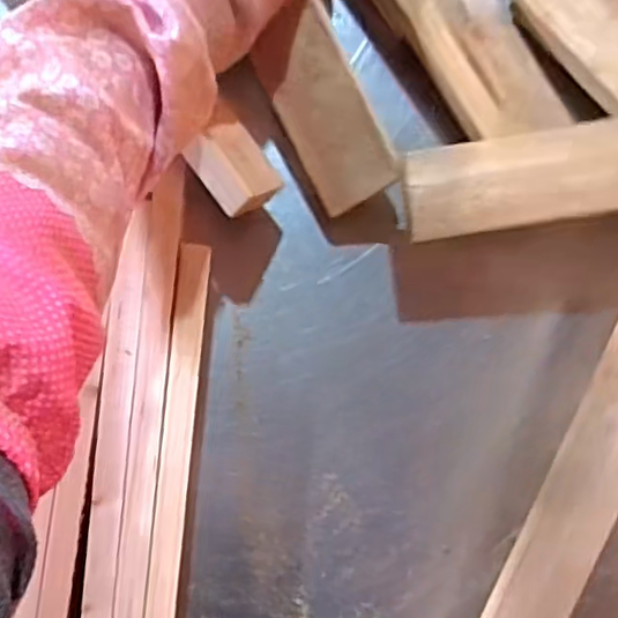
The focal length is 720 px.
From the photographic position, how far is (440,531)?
0.490m

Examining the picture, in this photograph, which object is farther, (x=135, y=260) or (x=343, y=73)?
(x=343, y=73)

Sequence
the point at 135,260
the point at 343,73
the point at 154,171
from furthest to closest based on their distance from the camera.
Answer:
1. the point at 343,73
2. the point at 135,260
3. the point at 154,171

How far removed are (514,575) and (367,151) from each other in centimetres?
27.3

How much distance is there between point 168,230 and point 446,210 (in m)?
0.163

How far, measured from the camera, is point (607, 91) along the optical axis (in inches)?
19.84

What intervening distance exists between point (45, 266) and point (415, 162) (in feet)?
0.899

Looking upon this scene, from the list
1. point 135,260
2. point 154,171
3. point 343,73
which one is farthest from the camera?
point 343,73

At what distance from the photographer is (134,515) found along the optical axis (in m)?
0.414

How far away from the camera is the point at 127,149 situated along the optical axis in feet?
1.062

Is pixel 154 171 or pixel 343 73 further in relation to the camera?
pixel 343 73

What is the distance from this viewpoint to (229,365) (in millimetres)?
483

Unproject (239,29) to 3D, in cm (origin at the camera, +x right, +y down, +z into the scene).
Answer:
(-4.2, -15.1, 42.6)

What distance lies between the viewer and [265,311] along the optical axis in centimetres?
49.1

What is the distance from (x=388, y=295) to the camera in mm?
501

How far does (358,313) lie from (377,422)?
0.073m

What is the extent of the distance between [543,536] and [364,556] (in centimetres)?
11.1

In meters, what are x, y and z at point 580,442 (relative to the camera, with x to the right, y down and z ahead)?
(0.154, 0.081, 0.447)

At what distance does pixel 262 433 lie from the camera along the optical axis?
48.2 cm

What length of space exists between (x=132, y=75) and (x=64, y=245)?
0.381 ft

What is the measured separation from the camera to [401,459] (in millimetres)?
488

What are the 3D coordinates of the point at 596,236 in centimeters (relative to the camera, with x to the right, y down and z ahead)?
(19.1, -4.4, 55.2)
